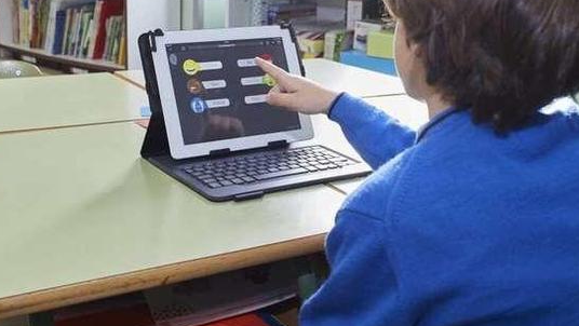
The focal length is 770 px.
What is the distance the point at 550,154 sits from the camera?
798 millimetres

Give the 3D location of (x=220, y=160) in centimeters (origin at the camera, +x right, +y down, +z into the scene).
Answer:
(-13, -1, 140)

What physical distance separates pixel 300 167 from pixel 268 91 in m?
0.19

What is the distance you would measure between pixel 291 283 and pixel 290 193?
0.16 metres

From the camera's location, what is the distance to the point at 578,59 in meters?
0.81

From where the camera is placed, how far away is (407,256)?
0.76m

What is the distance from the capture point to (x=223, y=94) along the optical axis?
1.43m

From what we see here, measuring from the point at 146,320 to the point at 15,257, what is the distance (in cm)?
29

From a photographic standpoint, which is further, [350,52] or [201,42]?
[350,52]

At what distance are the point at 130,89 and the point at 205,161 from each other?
76 centimetres

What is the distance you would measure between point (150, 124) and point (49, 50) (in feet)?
9.50

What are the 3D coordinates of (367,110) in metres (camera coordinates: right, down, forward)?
(0.13, -0.09, 1.32)

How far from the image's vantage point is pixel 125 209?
46.2 inches

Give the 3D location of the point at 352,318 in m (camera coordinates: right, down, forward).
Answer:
(0.07, 0.17, 0.86)

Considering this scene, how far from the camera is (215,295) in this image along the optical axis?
50.2 inches

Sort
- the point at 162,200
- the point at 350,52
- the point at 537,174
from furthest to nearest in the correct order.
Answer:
the point at 350,52 > the point at 162,200 > the point at 537,174

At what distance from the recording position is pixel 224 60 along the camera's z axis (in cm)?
145

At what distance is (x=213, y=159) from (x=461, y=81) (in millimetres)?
675

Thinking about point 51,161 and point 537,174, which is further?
point 51,161

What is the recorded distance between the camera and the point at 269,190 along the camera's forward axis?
49.7 inches

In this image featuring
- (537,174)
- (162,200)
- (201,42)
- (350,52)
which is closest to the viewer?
(537,174)

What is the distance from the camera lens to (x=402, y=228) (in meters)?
0.76
